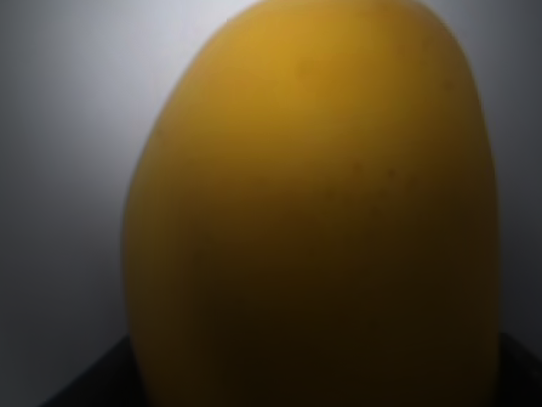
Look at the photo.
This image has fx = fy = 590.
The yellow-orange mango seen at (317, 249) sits 82 millimetres from the camera.
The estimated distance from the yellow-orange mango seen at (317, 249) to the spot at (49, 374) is 89 millimetres.
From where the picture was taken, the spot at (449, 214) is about 88 millimetres away.
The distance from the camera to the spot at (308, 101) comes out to 85 millimetres.
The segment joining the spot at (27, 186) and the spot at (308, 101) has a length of 83 millimetres.
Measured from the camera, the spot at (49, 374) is 141 millimetres away.
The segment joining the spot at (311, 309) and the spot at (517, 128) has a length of 76 millimetres.
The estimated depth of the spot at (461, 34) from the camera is 132 millimetres.
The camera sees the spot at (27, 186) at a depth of 140 millimetres.
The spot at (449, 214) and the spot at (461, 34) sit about 61 millimetres from each other.
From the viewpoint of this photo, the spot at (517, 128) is 132 millimetres away.
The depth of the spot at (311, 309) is 83 millimetres.
